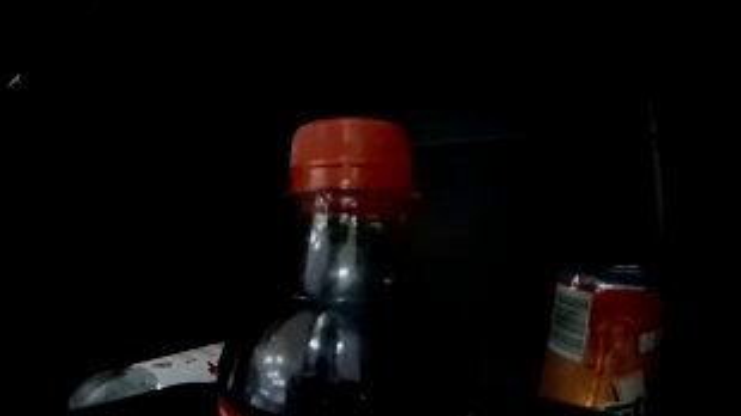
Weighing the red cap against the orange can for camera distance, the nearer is the red cap.
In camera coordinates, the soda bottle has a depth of 0.059 m.
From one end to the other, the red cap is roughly 0.026 m.
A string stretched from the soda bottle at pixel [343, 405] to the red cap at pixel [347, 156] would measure 0.048 m.
